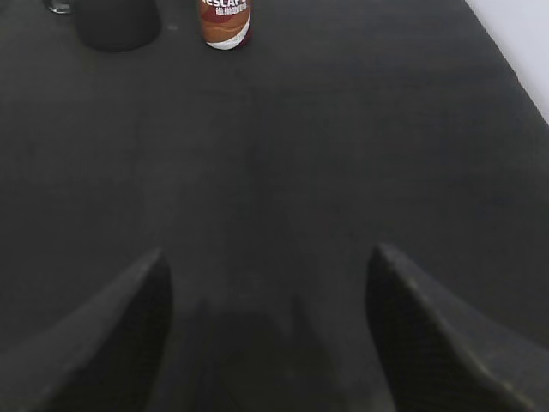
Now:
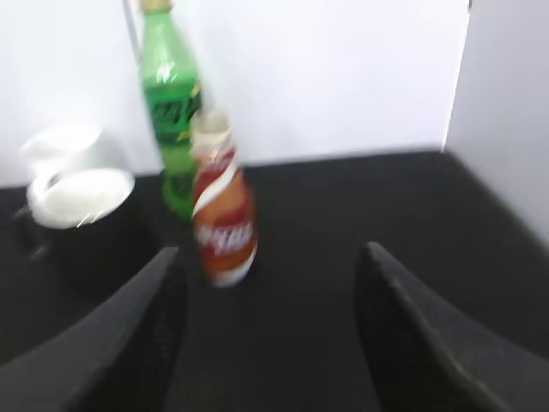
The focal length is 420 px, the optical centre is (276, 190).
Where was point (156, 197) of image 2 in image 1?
out of view
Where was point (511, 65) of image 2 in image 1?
out of view
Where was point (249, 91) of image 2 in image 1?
out of view
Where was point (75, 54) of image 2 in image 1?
out of view
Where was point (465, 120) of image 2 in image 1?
out of view
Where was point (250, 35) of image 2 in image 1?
out of view
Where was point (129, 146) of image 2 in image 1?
out of view
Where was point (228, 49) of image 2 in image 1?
out of view
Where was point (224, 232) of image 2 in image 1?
out of view
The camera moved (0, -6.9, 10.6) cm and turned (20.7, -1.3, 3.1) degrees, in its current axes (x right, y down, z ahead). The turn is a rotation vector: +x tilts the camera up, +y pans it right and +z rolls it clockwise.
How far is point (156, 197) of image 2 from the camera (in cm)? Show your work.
Same point in image 1: out of view, so can't triangulate
Estimated depth ≈ 62.3 cm
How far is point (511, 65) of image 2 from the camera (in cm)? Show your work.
Same point in image 1: out of view, so can't triangulate
Estimated depth ≈ 52.3 cm
